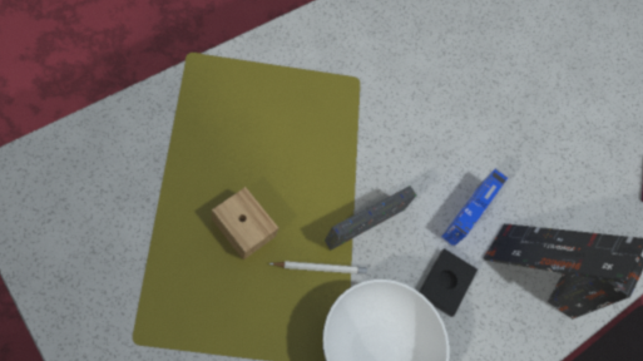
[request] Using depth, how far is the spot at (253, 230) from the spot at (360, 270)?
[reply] 15.2 cm.
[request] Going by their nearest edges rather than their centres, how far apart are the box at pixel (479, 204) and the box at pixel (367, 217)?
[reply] 6.1 cm.
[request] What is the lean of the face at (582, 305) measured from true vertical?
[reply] 0°.
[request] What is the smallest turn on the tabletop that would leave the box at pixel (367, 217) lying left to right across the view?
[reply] 32°.
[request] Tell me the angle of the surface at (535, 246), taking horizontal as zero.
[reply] 53°.
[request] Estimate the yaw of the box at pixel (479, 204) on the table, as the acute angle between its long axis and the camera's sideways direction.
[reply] 52°.
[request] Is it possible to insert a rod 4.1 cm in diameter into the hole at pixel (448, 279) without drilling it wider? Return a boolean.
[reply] False
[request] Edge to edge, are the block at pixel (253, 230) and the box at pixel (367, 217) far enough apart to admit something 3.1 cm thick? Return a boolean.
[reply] True
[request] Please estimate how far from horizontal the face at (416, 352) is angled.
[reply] 43°.
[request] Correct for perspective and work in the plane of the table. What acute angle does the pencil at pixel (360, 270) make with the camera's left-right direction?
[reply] 1°.
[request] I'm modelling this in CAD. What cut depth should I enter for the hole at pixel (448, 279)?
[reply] 1.1 cm.
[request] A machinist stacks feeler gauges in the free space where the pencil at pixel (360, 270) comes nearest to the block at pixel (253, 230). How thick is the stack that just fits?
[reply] 2.5 cm.
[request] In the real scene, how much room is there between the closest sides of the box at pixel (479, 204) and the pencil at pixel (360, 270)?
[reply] 12.0 cm.
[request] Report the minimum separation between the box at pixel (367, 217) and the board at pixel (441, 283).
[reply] 7.4 cm.
